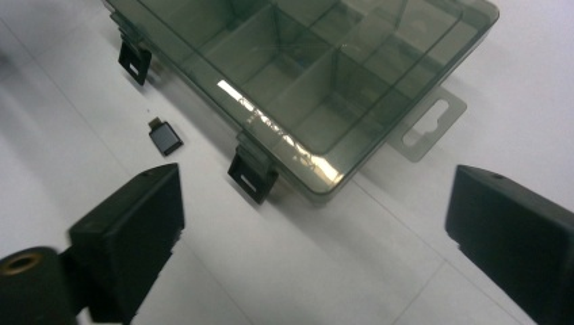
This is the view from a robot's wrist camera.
Question: Say which is nearer to the lens: point (22, 31) or point (489, 210).
Answer: point (489, 210)

Question: Say which is nearer to the lens: point (450, 157) or point (531, 240).
Answer: point (531, 240)

Question: Say which is nearer to the lens: point (543, 22) or point (567, 134).
Answer: point (567, 134)

Question: how far point (274, 259) from point (489, 210)
Answer: roughly 4.3 inches

Question: Give the depth of point (274, 259) relative to the camera.
Answer: roughly 6.4 inches

Question: Taking depth into account, what's the distance between point (543, 22) and point (450, 157)?
Answer: roughly 4.9 inches

